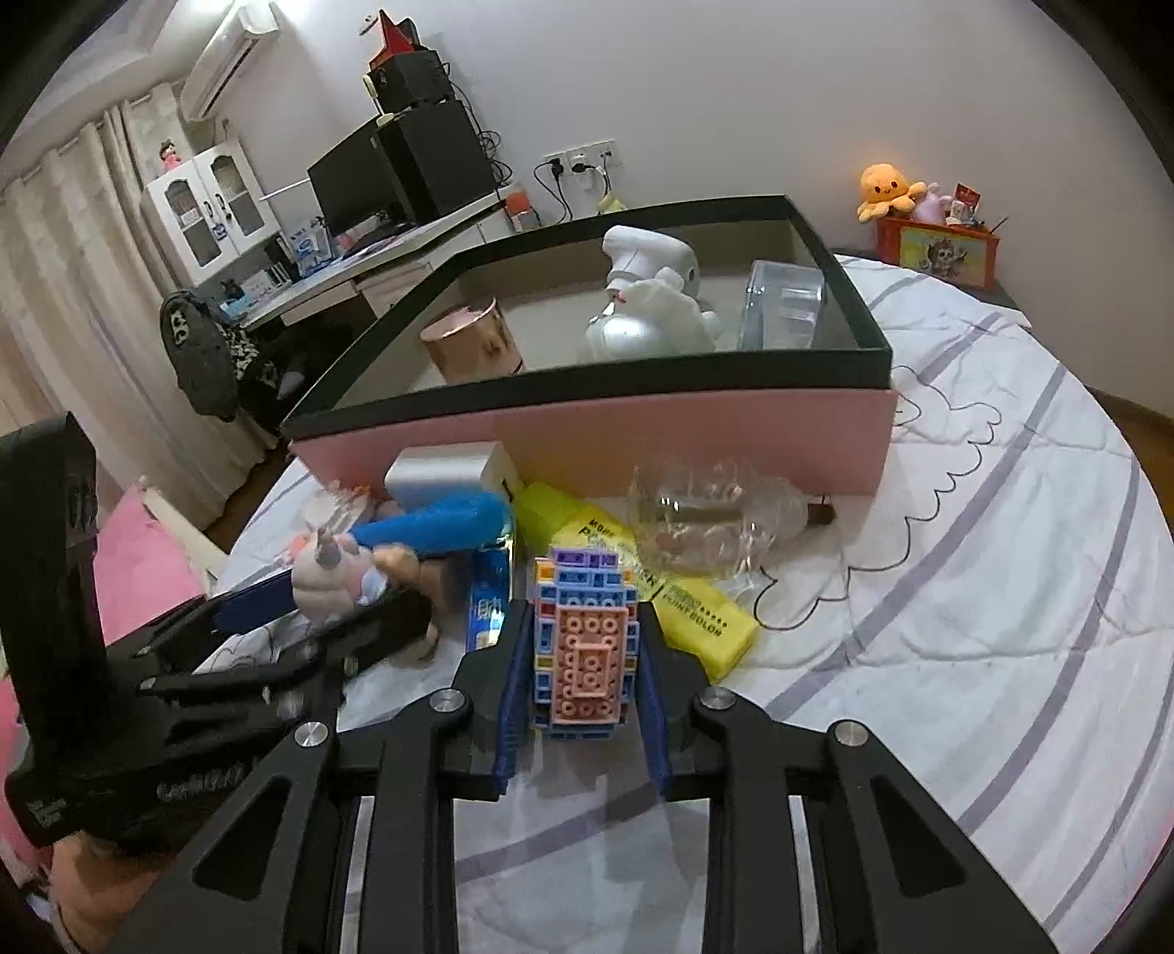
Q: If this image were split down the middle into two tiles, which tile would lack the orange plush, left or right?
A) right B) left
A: B)
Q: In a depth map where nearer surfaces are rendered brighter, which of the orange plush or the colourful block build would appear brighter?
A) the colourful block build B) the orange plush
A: A)
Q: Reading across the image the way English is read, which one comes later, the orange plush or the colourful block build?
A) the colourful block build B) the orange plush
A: B)
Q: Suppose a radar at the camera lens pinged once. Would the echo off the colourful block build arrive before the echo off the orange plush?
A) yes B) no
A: A)
